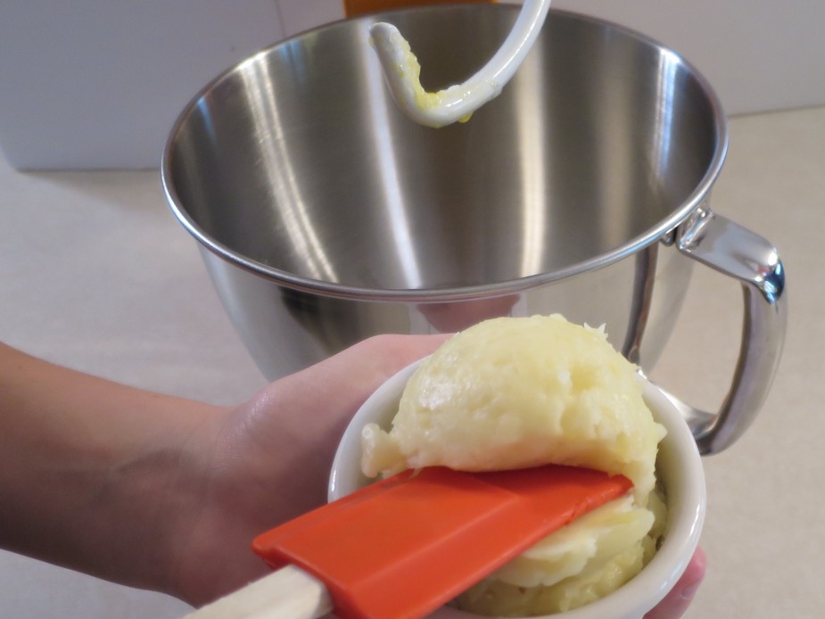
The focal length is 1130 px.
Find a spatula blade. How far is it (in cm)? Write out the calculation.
Position in the image: (428, 534)
Opposite edges: (267, 562), (629, 480)
Apparent size = √((629 − 267)² + (562 − 480)²) = 371 px
True size ≈ 8.4 cm
Depth = focal length × true size ÷ apparent size = 1130 × 8.4 ÷ 371 = 25.6 cm
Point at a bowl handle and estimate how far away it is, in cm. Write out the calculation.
Position in the image: (756, 321)
Opposite edges: (736, 224), (738, 438)
Apparent size = √((738 − 736)² + (438 − 224)²) = 214 px
True size ≈ 7.3 cm
Depth = focal length × true size ÷ apparent size = 1130 × 7.3 ÷ 214 = 38.5 cm
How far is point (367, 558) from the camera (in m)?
0.25
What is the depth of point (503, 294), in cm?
35.3
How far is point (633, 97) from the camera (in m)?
0.49
